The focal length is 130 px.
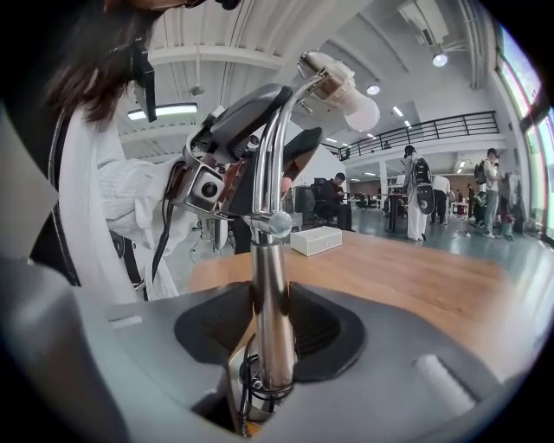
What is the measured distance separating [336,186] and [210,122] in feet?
8.915

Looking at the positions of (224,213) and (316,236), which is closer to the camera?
(224,213)

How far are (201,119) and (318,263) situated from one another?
3523 mm

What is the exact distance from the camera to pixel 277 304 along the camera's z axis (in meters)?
0.093

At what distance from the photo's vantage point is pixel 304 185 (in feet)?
11.993

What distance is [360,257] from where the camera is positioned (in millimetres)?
500

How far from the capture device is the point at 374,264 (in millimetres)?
427

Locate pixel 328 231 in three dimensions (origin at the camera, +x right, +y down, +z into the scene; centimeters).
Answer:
(29.9, 7.0, 69.7)

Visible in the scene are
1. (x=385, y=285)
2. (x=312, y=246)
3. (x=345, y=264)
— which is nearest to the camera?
(x=385, y=285)

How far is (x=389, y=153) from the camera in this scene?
436.0 cm

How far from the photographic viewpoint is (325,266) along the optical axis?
0.477 m

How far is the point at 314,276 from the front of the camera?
426 mm

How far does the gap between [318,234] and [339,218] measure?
1.870 metres

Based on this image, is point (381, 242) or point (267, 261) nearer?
point (267, 261)

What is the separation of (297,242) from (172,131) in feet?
12.074

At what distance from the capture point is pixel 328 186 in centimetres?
249.4

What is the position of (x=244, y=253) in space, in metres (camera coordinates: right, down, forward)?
(-0.159, 0.185, 0.670)

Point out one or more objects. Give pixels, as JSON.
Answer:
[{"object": "joint", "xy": [279, 224]}]
